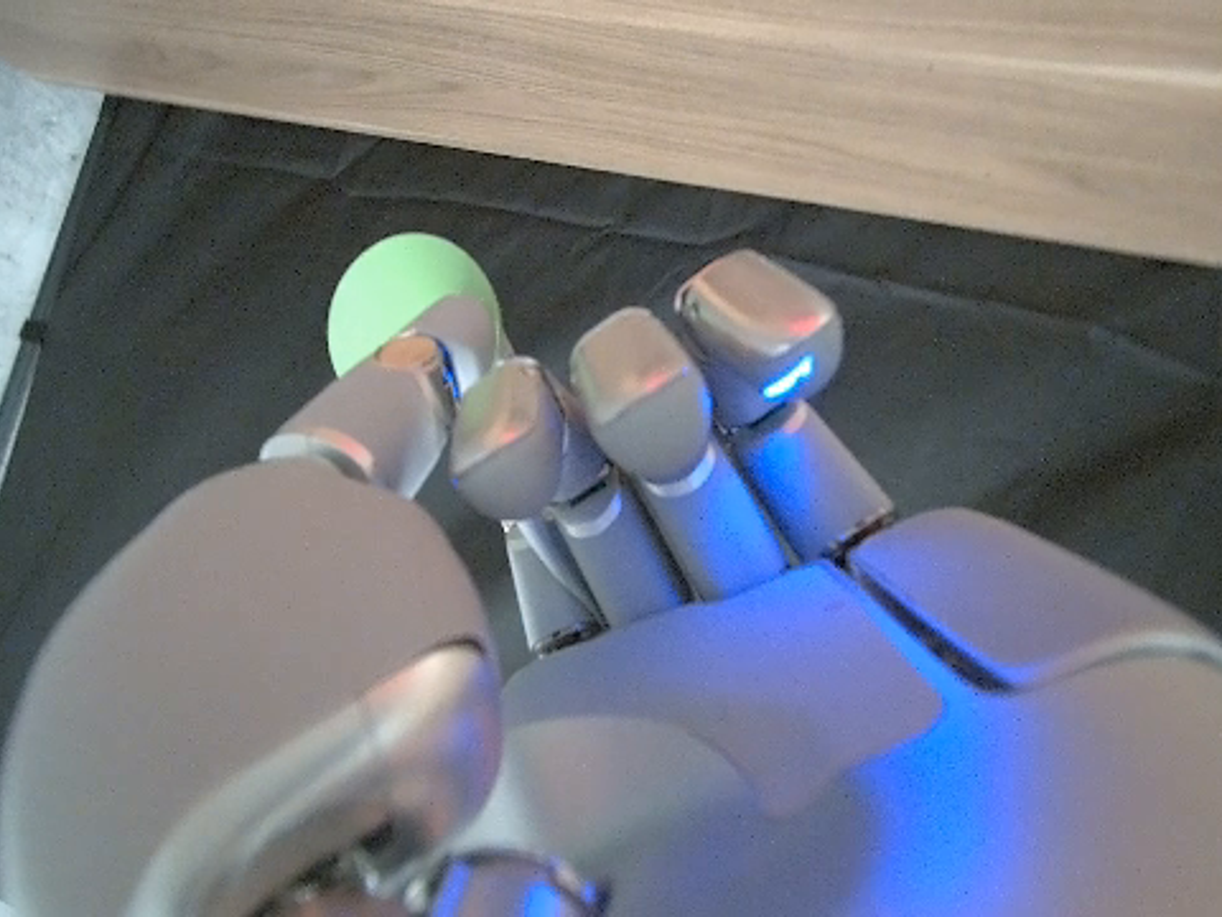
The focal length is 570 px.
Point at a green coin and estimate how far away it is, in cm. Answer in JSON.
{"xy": [416, 268], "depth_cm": 12.4}
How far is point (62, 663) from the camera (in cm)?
4.8
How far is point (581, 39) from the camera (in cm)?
38.3
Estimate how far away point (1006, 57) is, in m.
0.319
